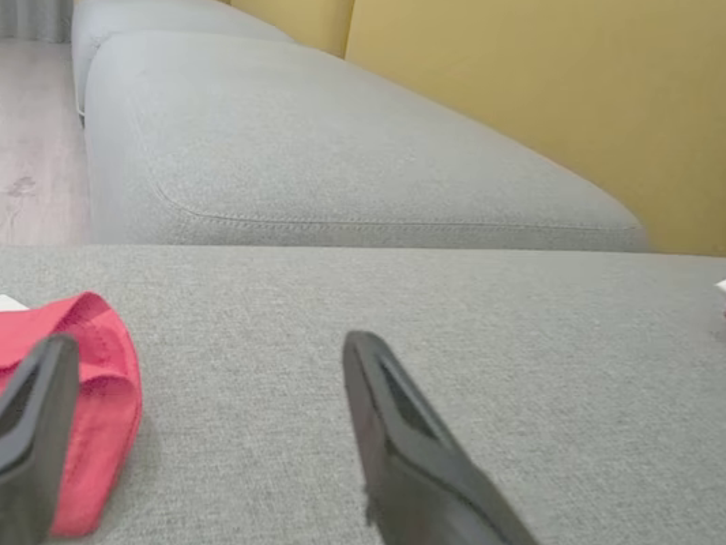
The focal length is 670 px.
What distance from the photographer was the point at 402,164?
72.6cm

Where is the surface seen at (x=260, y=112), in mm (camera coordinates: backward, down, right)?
(-803, -193, -123)

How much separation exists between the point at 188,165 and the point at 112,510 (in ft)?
1.644

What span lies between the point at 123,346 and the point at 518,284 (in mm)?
276

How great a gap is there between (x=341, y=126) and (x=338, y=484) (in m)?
0.620

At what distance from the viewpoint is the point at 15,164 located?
4.981 feet

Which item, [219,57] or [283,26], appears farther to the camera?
[283,26]

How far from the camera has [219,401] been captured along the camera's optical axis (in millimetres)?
257

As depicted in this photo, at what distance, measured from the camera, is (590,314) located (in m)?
0.406

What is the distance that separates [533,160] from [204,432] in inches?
27.90

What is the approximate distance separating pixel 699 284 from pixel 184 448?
1.296 feet

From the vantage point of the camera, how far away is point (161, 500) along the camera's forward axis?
0.205 m

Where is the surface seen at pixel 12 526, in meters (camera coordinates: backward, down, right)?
(-0.066, 0.028, -0.038)

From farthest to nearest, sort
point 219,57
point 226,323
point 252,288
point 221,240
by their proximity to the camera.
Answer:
point 219,57
point 221,240
point 252,288
point 226,323

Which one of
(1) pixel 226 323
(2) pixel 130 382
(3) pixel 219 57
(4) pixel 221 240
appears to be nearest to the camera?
(2) pixel 130 382

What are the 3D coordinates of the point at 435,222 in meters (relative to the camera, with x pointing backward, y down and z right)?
(-0.670, -0.047, 0.066)

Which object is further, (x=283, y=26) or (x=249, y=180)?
(x=283, y=26)

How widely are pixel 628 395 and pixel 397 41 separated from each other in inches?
48.10

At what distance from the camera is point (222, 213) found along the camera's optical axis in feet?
1.939

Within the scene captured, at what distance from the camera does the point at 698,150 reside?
2.645ft

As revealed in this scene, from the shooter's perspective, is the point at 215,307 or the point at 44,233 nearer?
the point at 215,307

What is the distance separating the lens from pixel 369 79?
120.6 cm

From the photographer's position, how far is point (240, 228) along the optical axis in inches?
23.18
